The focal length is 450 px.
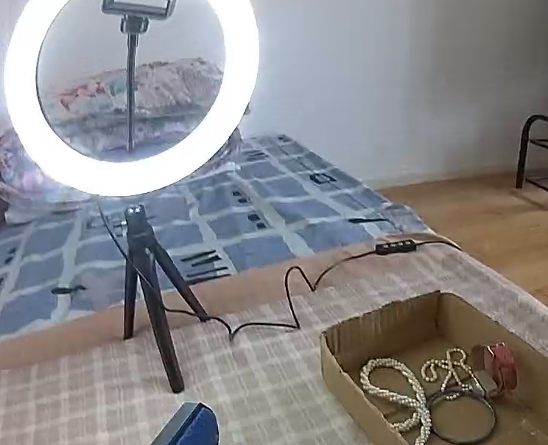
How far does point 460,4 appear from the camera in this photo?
1768 millimetres

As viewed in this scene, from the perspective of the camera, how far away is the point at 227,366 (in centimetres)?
50.6

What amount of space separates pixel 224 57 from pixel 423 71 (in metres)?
1.664

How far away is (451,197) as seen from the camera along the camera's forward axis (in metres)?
1.865

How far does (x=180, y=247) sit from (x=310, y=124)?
109.7cm

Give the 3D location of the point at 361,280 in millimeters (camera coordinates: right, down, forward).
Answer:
(127, 84, 653)

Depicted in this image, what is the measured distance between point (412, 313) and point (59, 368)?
455 mm

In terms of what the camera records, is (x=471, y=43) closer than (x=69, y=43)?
No

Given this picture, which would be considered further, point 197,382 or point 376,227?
point 376,227

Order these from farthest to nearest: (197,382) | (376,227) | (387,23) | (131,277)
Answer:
(387,23), (376,227), (131,277), (197,382)

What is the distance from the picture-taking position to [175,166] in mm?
462

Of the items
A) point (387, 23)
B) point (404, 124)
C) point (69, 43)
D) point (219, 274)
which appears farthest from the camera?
point (404, 124)

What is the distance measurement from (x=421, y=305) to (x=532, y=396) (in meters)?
0.163

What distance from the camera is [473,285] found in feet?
1.970

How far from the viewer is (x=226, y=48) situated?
42.1cm

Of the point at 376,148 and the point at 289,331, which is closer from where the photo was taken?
the point at 289,331

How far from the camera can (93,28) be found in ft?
4.701

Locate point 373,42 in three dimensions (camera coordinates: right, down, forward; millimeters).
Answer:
(372, -754, 1754)

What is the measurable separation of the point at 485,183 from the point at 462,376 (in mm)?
1814

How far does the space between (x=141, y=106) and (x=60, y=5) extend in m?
0.773

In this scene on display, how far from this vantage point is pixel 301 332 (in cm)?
55.2

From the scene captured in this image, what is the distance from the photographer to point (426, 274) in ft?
2.128

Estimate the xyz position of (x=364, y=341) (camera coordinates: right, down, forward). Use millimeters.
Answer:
(95, 128, 471)
